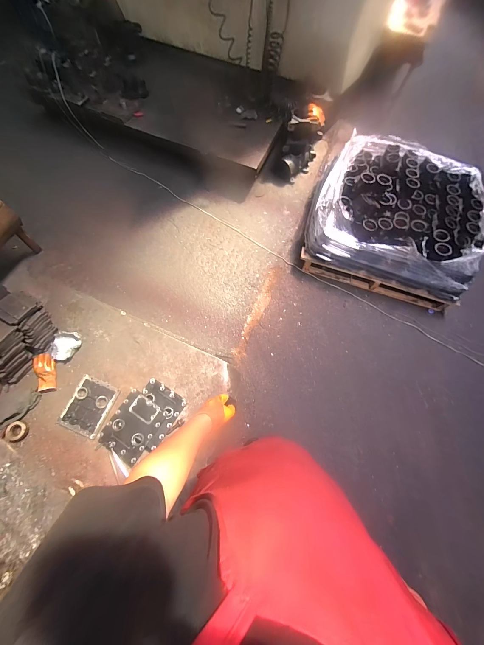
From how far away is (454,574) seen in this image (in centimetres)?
128.1

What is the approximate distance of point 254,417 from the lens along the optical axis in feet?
4.79

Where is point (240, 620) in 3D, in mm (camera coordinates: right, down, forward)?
(-1, 196, 162)

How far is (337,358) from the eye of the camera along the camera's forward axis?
1595mm

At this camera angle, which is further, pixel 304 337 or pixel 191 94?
pixel 191 94

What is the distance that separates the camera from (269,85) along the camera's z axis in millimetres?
1828

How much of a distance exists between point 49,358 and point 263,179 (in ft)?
6.69

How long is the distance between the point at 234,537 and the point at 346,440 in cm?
139.8

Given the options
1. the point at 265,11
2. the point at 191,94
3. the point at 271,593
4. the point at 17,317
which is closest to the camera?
the point at 271,593

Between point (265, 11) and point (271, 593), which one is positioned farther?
point (265, 11)

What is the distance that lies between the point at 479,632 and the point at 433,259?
1.90 metres

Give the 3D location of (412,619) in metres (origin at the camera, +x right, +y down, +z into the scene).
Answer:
(0.158, 0.277, 0.229)

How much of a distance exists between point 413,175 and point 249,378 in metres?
1.82

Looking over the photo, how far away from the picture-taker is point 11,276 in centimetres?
171.4

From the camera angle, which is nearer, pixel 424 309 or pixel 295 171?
pixel 424 309

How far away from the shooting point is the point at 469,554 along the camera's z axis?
4.426 feet

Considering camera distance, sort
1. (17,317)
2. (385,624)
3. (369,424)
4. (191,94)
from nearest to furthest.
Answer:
1. (385,624)
2. (17,317)
3. (369,424)
4. (191,94)

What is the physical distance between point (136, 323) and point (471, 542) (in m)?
2.26

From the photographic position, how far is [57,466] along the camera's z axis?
1153 millimetres

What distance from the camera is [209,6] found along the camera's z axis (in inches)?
70.66

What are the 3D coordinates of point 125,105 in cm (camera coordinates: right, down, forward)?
(-96.1, -178.8, 203.3)

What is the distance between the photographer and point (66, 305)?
1360mm

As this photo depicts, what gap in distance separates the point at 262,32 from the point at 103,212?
1.69m
